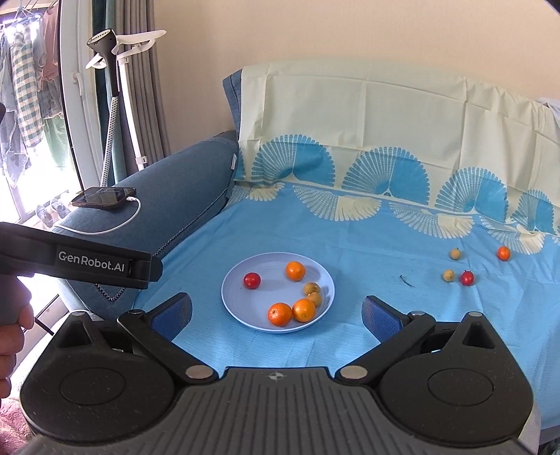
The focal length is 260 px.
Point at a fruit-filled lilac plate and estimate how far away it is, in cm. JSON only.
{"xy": [238, 298], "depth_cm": 44.3}
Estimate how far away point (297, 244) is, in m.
0.58
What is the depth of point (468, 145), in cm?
58.4
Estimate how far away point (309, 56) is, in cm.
72.5
